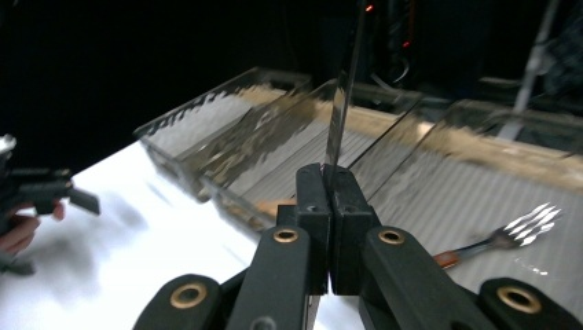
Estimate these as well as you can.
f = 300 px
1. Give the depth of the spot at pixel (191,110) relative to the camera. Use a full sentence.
The z-distance from the camera to the spot at pixel (191,110) is 52.3 cm.
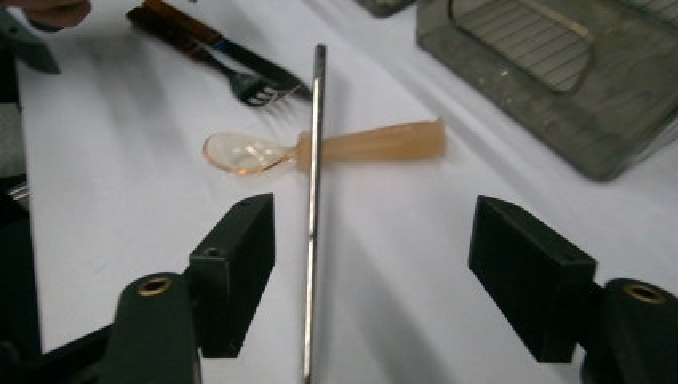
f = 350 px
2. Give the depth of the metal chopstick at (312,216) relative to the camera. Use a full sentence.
The z-distance from the camera to the metal chopstick at (312,216) is 17.4 cm.
